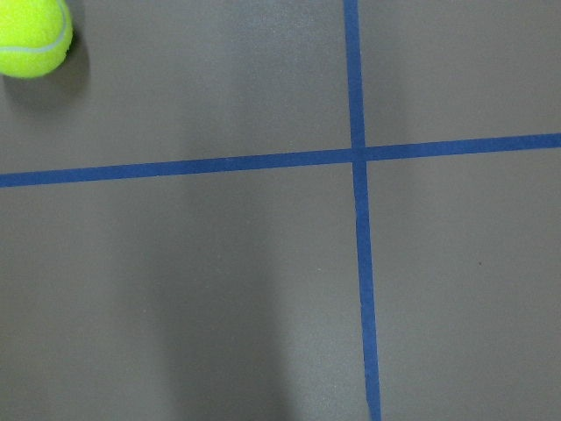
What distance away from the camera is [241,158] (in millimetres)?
299

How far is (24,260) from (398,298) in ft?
0.932

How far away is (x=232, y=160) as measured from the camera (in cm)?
29.9

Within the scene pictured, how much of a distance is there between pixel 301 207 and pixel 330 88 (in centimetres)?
8.9

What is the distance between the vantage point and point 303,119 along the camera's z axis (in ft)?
0.969

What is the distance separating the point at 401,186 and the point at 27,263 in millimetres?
288

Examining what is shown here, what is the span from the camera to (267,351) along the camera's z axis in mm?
303

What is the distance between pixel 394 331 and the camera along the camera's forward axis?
297 mm

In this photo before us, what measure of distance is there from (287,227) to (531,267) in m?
0.178

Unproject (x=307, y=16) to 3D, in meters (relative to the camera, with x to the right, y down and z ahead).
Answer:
(0.019, -0.139, 0.293)

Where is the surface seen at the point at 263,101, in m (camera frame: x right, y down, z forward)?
(-0.013, -0.079, 0.296)

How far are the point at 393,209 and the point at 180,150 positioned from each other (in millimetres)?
163

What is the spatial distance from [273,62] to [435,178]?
0.144 m

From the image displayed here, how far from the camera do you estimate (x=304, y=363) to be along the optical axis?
30.2 centimetres

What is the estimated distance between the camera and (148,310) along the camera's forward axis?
0.306m

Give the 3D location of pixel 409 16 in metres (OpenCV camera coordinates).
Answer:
(0.092, -0.138, 0.289)

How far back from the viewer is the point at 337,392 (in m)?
0.301

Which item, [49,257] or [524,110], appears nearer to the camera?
[524,110]

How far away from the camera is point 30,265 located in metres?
0.309
